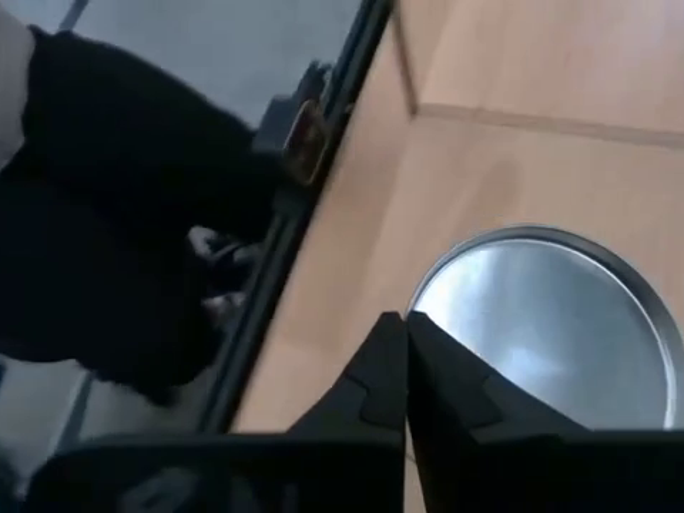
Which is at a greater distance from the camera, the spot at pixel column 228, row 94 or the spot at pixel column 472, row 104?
spot at pixel column 228, row 94
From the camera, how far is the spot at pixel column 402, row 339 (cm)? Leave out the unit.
8.6
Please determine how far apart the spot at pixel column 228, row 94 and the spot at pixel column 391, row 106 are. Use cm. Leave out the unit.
113.1
